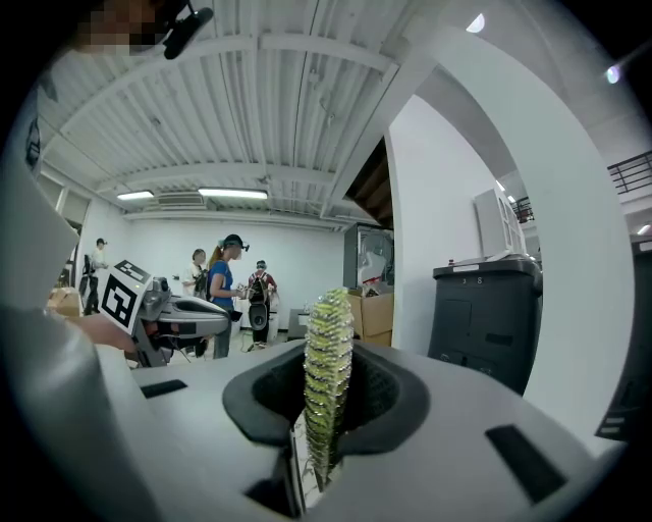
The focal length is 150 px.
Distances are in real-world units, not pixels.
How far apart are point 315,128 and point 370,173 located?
99.3 cm

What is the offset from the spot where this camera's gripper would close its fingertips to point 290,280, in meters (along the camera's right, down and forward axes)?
(-0.905, 0.363, 3.509)

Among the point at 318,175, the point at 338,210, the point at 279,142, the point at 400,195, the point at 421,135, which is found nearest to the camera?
the point at 400,195

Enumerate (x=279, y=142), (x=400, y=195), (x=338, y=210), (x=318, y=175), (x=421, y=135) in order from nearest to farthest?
1. (x=400, y=195)
2. (x=421, y=135)
3. (x=279, y=142)
4. (x=318, y=175)
5. (x=338, y=210)

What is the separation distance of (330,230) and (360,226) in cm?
208.7

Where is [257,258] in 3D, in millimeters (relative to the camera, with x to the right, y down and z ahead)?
(-1711, -120, 3488)

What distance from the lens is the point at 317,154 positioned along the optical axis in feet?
6.566

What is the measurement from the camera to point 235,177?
238.4 cm

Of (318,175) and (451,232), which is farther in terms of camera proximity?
(318,175)

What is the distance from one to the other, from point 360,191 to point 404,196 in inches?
61.26

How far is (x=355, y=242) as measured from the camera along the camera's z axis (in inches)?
81.70

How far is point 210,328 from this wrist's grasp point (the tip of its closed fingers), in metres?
0.188

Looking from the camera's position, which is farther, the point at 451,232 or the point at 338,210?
the point at 338,210

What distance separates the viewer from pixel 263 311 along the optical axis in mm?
2649

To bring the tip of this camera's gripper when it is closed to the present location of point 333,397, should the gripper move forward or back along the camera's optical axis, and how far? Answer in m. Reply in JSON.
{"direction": "back", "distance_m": 0.042}

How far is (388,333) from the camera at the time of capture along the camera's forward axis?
1055 mm

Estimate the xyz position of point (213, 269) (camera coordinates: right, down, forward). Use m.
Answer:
(-1.075, 0.057, 1.245)

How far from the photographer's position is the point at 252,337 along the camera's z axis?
110.95 inches

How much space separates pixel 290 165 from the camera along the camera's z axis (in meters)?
2.208

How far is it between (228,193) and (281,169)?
39.50 inches

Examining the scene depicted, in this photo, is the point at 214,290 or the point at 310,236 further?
the point at 310,236

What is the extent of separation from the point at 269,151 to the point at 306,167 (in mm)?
630

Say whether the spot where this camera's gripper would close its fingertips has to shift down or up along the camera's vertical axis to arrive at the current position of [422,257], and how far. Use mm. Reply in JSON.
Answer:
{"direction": "up", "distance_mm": 98}

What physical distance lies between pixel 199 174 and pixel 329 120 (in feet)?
7.139

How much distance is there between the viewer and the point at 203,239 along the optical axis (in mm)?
3167

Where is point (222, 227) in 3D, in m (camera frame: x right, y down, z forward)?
(-2.628, -0.880, 3.334)

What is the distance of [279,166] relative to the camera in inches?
85.51
